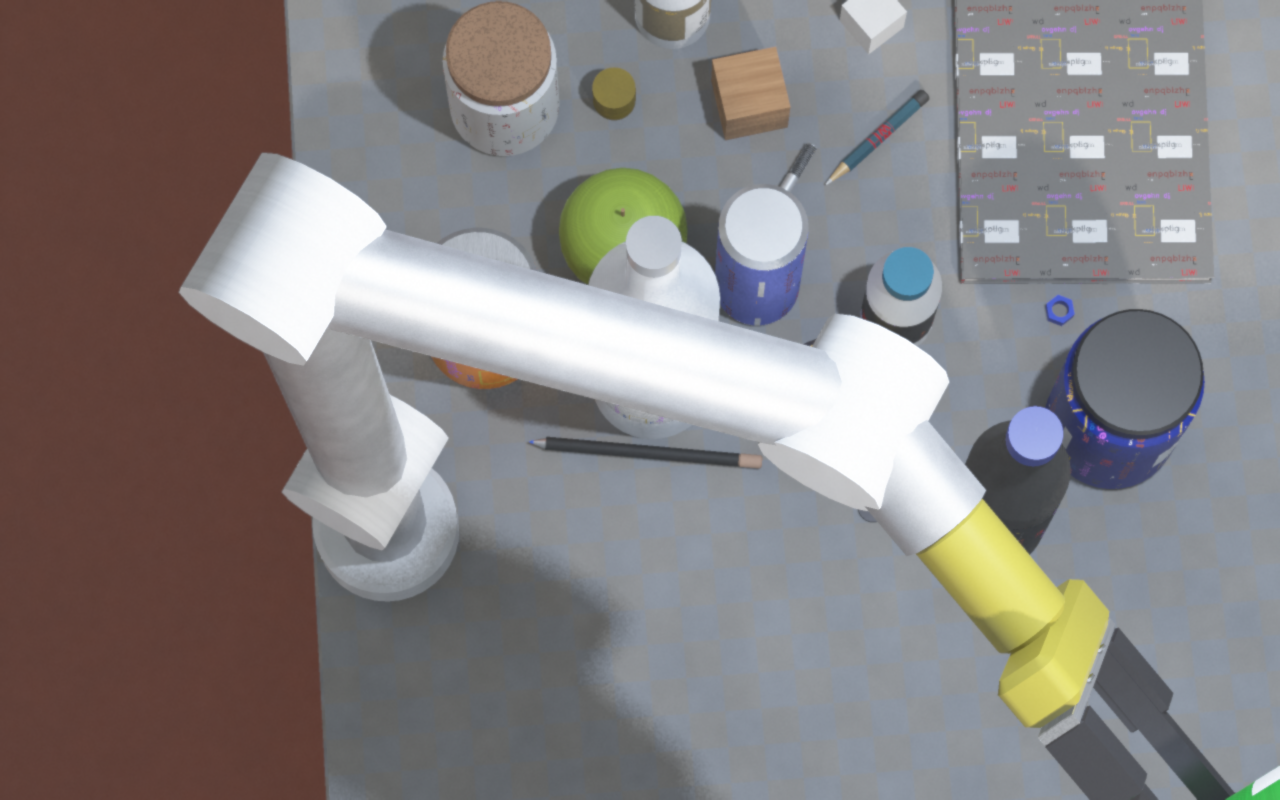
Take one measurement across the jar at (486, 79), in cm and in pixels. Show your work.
Real size ≈ 6.7 cm
Edges: (445, 82), (556, 74)
Size in the image = √((556 − 445)² + (82 − 74)²) = 111 px
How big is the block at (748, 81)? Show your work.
Real size ≈ 5.2 cm
Edges: (742, 53), (759, 133)
Size in the image = √((759 − 742)² + (133 − 53)²) = 82 px
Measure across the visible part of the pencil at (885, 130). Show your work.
Real size ≈ 8.6 cm
Edges: (826, 184), (926, 93)
Size in the image = √((926 − 826)² + (184 − 93)²) = 135 px
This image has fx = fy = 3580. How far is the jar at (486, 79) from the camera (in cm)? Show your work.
Distance from the camera = focal length × real size / size in the image = 3580 × 6.7 / 111 = 216.1 cm
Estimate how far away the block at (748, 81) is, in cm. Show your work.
Distance from the camera = focal length × real size / size in the image = 3580 × 5.2 / 82 = 227.0 cm
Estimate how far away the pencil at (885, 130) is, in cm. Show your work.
Distance from the camera = focal length × real size / size in the image = 3580 × 8.6 / 135 = 228.1 cm
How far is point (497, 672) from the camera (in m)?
2.180
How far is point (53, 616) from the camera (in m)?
3.041
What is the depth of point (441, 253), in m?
1.642
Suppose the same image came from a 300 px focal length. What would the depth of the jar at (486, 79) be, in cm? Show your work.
Distance from the camera = focal length × real size / size in the image = 300 × 6.7 / 111 = 18.1 cm
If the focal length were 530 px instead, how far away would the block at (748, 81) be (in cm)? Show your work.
Distance from the camera = focal length × real size / size in the image = 530 × 5.2 / 82 = 33.6 cm
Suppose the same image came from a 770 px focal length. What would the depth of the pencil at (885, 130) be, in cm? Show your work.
Distance from the camera = focal length × real size / size in the image = 770 × 8.6 / 135 = 49.1 cm
